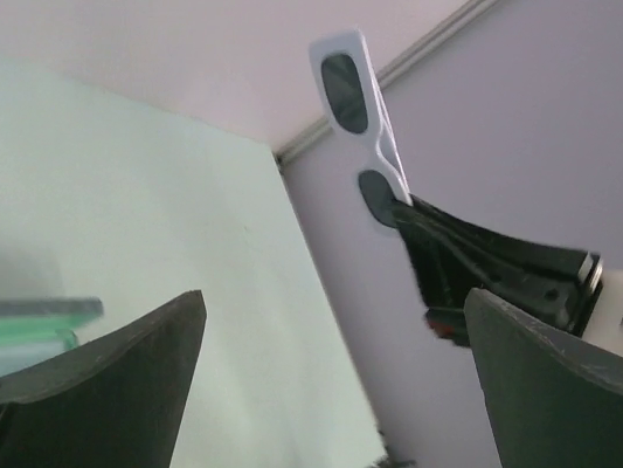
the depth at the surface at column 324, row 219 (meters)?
1.049 meters
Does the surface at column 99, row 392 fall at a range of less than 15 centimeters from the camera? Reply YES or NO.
YES
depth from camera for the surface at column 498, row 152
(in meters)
0.839 meters
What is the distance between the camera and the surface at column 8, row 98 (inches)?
24.3 inches
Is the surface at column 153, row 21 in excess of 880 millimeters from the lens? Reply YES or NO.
NO
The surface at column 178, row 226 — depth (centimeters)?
73.3 centimeters
